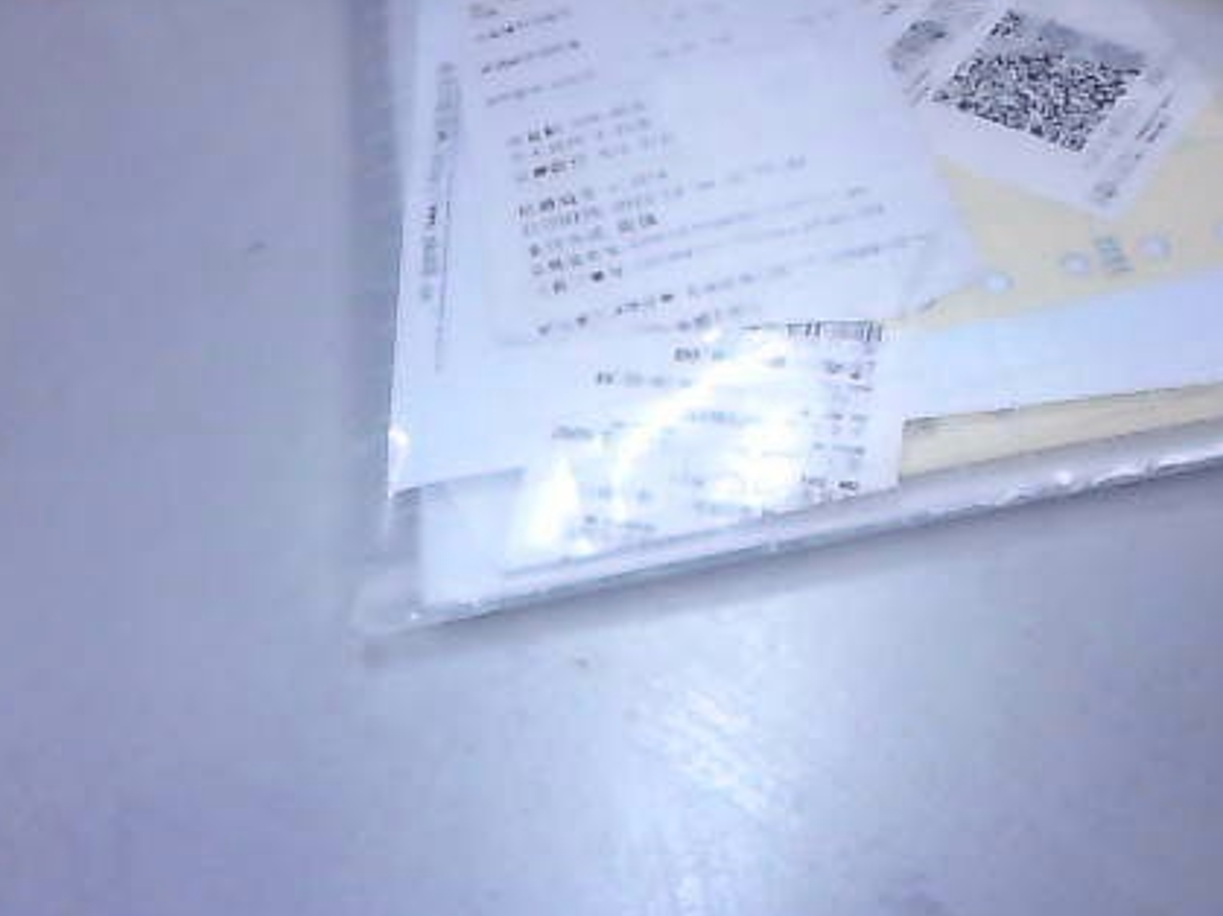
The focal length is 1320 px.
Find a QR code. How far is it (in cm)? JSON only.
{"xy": [1040, 80], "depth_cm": 24.0}
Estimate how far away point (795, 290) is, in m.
0.218
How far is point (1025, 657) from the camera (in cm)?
18.6
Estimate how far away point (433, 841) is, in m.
0.178
